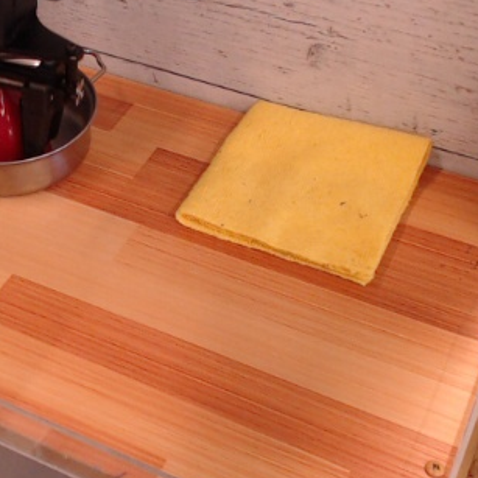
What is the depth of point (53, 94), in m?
0.47
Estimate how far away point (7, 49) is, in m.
0.46
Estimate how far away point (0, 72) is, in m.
0.48
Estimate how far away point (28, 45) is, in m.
0.46
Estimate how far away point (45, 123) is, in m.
0.48
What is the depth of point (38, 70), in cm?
46.7
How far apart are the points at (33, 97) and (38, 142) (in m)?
0.03
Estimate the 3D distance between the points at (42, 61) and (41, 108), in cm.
2.3
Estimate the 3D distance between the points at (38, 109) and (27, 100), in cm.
0.7
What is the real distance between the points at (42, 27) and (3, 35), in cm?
2.5
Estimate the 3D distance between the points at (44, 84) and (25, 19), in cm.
4.0
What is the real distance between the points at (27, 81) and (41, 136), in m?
0.03
